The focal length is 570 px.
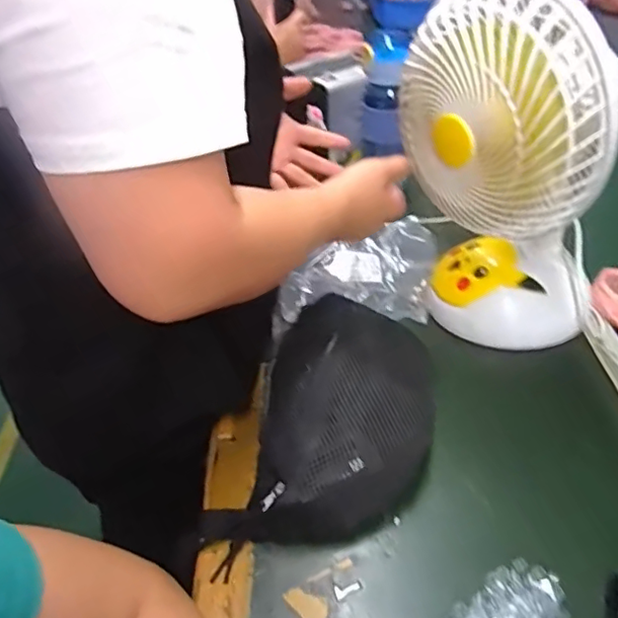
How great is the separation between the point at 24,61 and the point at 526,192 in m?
0.371

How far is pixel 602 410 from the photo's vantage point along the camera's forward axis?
1.852 feet

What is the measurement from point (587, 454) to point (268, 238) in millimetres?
393

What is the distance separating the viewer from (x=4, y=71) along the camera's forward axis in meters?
0.284

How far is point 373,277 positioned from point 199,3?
409 mm

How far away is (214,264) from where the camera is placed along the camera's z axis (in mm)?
344

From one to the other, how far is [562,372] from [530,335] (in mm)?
51

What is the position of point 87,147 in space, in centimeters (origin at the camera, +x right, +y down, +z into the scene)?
(-11.0, -7.9, 29.0)

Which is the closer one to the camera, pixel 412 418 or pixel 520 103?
pixel 520 103

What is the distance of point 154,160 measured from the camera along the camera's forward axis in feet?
0.989

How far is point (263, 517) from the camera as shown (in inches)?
17.09

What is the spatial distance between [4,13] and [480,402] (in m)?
0.539

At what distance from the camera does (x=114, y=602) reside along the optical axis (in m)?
0.316

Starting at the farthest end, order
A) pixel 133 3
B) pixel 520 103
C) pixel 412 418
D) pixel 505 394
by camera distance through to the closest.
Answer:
pixel 505 394
pixel 412 418
pixel 520 103
pixel 133 3

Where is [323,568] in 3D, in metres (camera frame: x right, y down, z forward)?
(0.012, 0.204, 0.424)

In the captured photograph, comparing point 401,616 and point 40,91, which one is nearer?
point 40,91

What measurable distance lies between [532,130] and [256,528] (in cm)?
37.2

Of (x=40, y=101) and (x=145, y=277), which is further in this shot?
(x=145, y=277)

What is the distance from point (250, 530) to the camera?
1.427 ft

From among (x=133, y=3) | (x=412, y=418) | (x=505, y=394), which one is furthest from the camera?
(x=505, y=394)

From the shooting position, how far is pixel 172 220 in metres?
0.321

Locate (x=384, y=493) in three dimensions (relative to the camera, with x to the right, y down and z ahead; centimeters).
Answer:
(6.2, 15.2, 44.8)

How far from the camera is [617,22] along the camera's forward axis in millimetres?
1662
